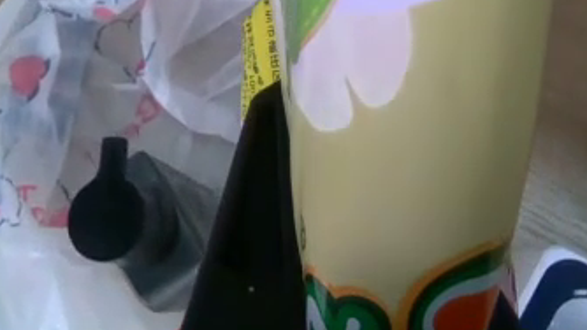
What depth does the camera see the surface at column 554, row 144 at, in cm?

32.6 centimeters

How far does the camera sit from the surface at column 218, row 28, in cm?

32.4 centimeters

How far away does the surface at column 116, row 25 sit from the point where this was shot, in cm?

32.5 centimeters

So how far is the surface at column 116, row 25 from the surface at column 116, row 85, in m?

0.035 meters

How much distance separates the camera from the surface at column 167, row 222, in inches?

10.1 inches

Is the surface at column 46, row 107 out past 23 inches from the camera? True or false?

false

